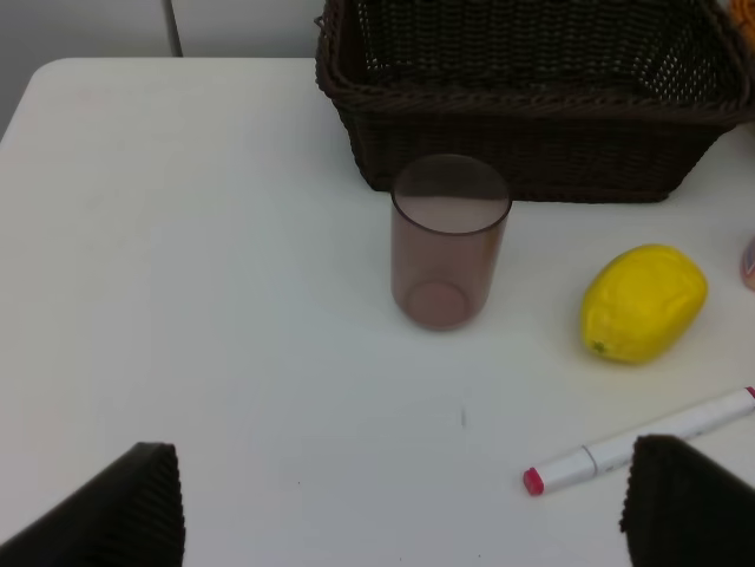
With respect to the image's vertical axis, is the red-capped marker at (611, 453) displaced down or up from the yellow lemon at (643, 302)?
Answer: down
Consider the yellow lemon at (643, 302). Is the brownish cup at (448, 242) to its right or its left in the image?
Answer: left
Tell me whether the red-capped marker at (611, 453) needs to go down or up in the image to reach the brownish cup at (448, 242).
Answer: up
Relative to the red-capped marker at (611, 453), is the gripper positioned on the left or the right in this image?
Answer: left
